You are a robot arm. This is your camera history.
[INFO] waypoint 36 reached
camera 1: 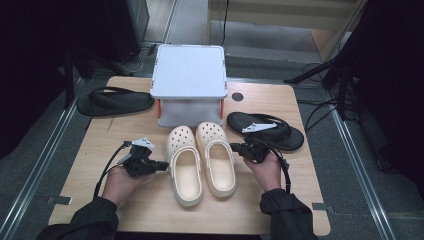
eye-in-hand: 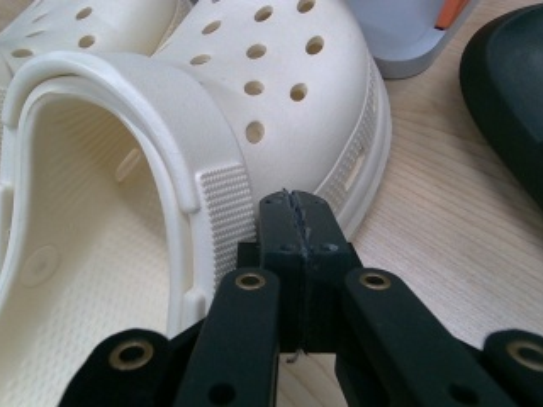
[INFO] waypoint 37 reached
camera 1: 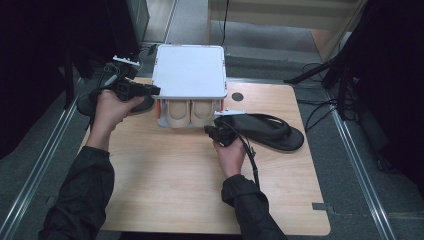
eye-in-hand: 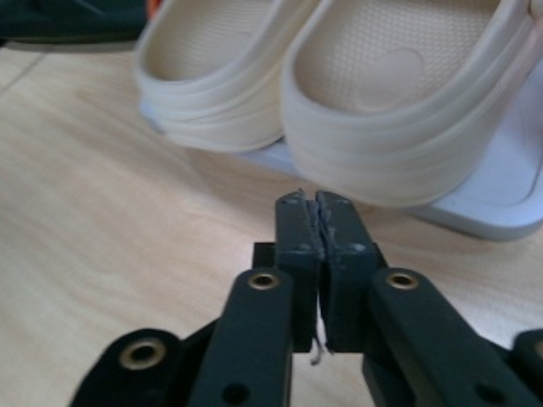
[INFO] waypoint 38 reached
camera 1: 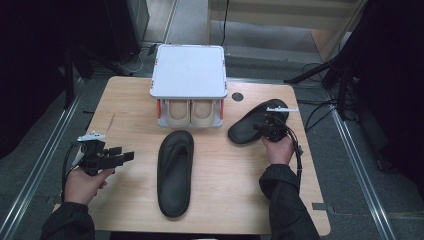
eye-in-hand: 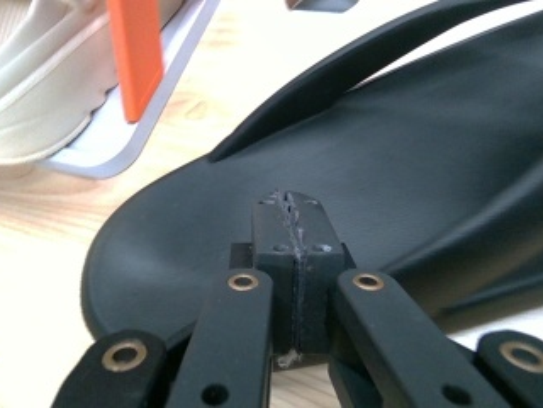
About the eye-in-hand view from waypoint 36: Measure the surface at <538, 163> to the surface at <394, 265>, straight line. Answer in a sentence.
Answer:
The distance from the surface at <538, 163> to the surface at <394, 265> is 6.6 cm.
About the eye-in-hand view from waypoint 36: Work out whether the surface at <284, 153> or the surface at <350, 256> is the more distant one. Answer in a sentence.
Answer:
Depth comparison of the surface at <284, 153> and the surface at <350, 256>: the farther is the surface at <284, 153>.
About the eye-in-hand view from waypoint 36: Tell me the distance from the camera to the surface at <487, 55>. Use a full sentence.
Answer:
The camera's distance to the surface at <487, 55> comes out to 16.3 cm.
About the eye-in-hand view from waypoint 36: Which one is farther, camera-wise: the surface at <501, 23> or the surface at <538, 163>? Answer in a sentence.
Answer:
When the surface at <501, 23> and the surface at <538, 163> are compared by camera distance, the farther is the surface at <501, 23>.
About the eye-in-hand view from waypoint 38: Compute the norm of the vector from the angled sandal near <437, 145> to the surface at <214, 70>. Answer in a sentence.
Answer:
Measured in 3D, the distance from the angled sandal near <437, 145> to the surface at <214, 70> is 13.4 cm.
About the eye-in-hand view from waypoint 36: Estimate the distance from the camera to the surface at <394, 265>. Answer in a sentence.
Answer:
Measured from the camera, the surface at <394, 265> is 15.6 cm away.
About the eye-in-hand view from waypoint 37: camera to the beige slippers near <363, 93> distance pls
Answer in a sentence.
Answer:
From the lens, the beige slippers near <363, 93> are about 15.7 cm away.
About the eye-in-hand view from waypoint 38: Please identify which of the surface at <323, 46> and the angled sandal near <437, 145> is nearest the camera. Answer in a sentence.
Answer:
Looking at the surface at <323, 46> and the angled sandal near <437, 145>, the camera sits closer to the angled sandal near <437, 145>.
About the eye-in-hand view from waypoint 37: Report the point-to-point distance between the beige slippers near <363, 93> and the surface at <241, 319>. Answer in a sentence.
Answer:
Between the beige slippers near <363, 93> and the surface at <241, 319>, the distance is 12.5 cm.
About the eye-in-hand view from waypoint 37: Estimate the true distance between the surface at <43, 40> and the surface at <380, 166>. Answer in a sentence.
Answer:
The Euclidean distance from the surface at <43, 40> to the surface at <380, 166> measures 36.0 cm.
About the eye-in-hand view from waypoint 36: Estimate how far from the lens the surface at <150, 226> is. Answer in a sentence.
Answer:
From where the picture was taken, the surface at <150, 226> is about 18.1 cm away.
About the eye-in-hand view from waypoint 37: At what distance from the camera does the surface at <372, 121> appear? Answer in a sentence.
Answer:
Seen from the camera, the surface at <372, 121> lies at a depth of 12.2 cm.
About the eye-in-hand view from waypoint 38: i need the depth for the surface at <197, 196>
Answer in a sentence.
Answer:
The camera is separated from the surface at <197, 196> by 16.3 cm.
